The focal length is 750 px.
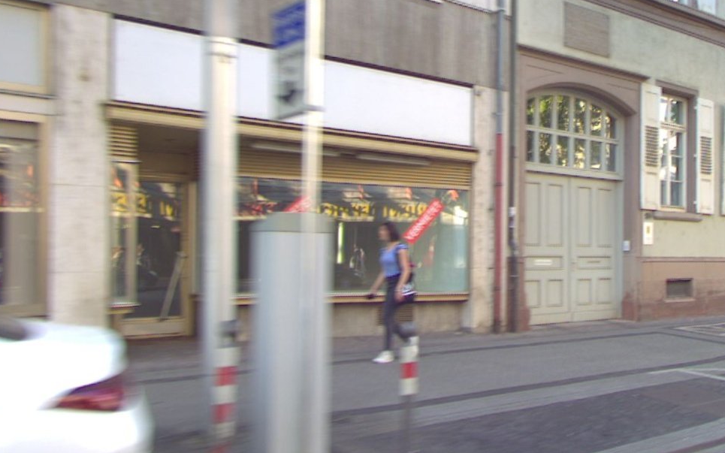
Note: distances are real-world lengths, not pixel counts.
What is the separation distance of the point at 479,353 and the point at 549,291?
3767mm

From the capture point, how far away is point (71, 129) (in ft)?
28.1

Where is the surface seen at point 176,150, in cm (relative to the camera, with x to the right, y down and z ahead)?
(-259, -103, 1107)

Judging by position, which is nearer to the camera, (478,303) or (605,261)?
(478,303)

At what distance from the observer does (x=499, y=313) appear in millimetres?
11634

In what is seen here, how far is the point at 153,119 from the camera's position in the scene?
351 inches

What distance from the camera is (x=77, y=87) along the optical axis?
28.2 feet

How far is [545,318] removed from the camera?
12778 mm

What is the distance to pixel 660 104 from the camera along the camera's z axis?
14.1 meters

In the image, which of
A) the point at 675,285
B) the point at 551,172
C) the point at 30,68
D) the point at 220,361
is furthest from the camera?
the point at 675,285

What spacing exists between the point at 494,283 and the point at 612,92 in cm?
452

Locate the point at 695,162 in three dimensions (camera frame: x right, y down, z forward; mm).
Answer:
(6953, -1297, 14886)

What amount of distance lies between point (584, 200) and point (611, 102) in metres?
1.96

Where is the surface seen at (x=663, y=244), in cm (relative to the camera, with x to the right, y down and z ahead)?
(595, 34, 1414)

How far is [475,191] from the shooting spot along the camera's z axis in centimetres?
1153

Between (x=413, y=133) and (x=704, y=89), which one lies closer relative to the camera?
(x=413, y=133)

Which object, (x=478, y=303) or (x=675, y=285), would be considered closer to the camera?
(x=478, y=303)

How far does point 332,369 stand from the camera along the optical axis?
8514mm

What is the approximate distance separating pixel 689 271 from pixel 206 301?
11.7 meters

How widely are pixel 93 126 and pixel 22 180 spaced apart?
0.90m

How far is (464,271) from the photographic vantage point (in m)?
11.6

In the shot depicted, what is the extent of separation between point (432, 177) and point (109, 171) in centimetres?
465

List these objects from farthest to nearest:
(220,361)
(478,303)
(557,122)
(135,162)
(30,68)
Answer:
(557,122), (478,303), (135,162), (30,68), (220,361)
